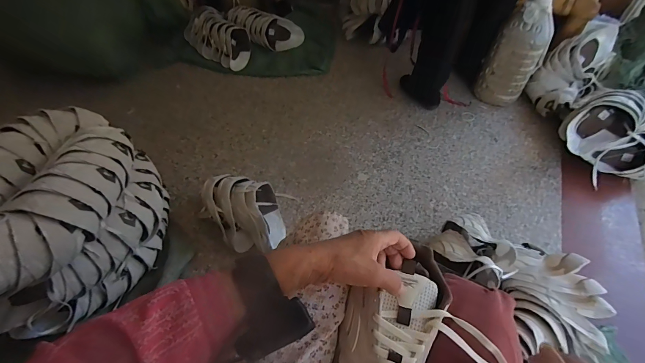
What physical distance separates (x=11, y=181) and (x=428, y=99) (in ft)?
4.44

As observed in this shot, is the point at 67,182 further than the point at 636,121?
No

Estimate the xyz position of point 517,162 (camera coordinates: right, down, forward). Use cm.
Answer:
(72.7, -7.0, 115.5)

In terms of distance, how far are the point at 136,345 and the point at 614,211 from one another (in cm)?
139.0

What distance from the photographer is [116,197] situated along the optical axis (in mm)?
698

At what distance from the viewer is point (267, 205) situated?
0.98 metres

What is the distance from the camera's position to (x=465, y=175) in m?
1.10

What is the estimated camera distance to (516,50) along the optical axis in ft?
3.87

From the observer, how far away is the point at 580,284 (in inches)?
27.64

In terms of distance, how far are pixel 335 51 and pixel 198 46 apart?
69.6cm

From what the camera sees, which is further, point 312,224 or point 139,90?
point 139,90

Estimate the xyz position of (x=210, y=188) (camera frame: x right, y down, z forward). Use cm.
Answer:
(-33.4, 2.0, 92.5)

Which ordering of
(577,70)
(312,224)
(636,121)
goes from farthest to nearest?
(577,70)
(636,121)
(312,224)

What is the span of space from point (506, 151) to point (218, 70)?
1321 mm

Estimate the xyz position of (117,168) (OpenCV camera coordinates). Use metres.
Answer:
(-0.455, -0.030, 0.687)

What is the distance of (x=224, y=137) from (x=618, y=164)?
1.43m

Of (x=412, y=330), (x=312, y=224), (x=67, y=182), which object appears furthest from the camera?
(x=67, y=182)

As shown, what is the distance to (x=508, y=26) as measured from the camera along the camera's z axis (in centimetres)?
116.9

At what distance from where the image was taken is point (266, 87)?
1437mm

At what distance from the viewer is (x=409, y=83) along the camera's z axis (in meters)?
1.35

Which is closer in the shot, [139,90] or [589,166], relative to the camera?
[589,166]

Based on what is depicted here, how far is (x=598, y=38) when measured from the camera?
1.29m

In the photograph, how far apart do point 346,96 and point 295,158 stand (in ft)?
1.39
